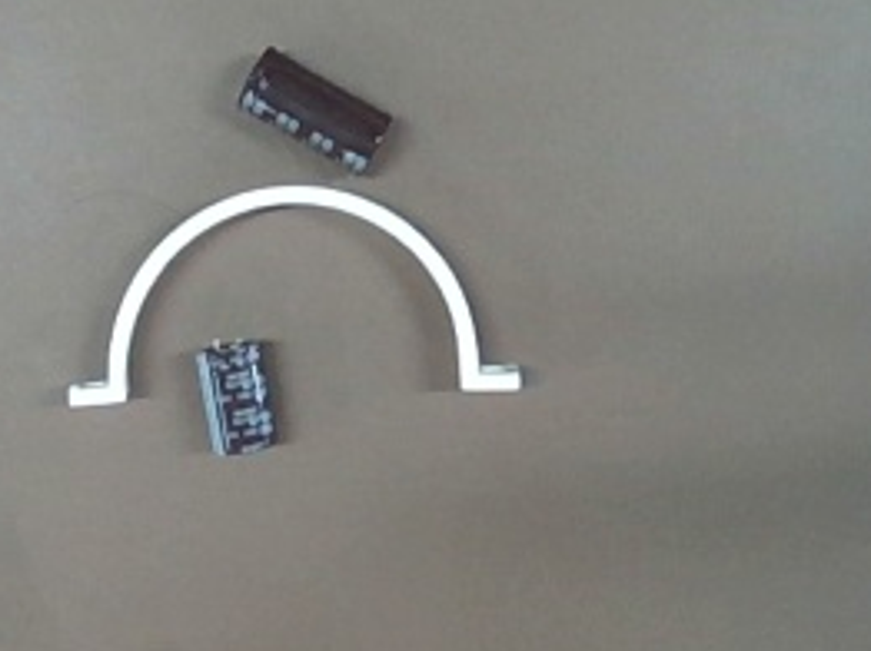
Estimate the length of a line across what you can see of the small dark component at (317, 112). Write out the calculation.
Physical span ≈ 5.9 cm
Edges: (251, 76), (377, 145)
Span in the image = √((377 − 251)² + (145 − 76)²) = 144 px
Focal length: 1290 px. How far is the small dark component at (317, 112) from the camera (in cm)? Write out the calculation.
Distance from the camera = focal length × physical span ÷ span in the image = 1290 × 5.9 ÷ 144 = 52.9 cm
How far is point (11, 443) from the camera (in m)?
0.594
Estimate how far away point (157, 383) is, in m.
0.589
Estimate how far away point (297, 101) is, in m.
0.536
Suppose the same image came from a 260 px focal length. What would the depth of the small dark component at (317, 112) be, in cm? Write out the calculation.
Distance from the camera = focal length × physical span ÷ span in the image = 260 × 5.9 ÷ 144 = 10.7 cm
